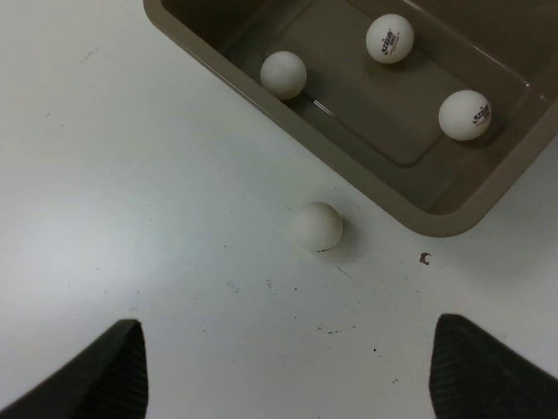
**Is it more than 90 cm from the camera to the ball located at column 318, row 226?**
No.

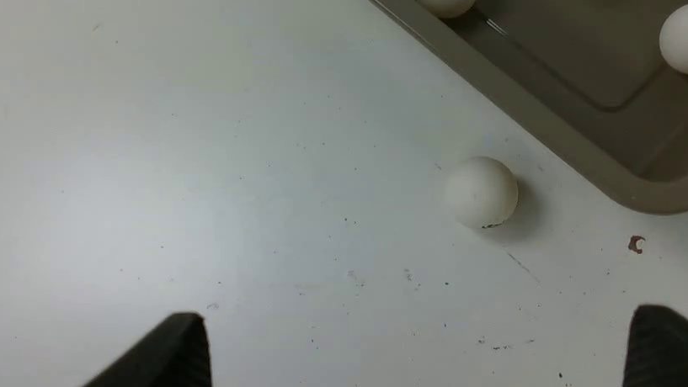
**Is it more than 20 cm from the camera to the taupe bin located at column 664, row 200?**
Yes.

